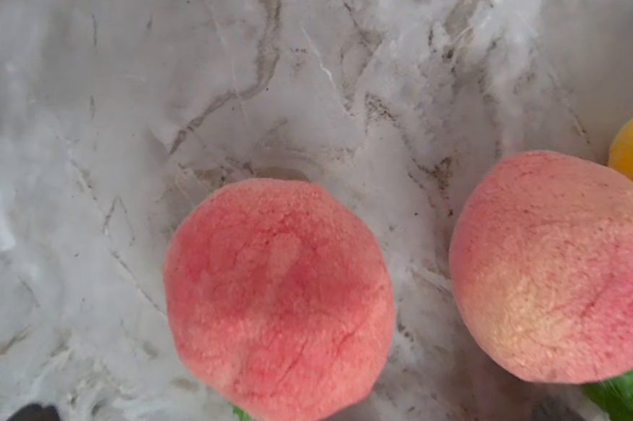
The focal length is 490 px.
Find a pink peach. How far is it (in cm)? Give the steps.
Location: (279, 304)
Opposite edges: (172, 333), (386, 270)
Apparent span = √((386 − 172)² + (333 − 270)²) = 223 px
True span ≈ 6.2 cm
Distance from the camera = focal length × true span ÷ apparent span = 490 × 6.2 ÷ 223 = 13.6 cm
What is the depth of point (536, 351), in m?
0.14
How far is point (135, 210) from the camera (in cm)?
18.7
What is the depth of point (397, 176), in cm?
19.8
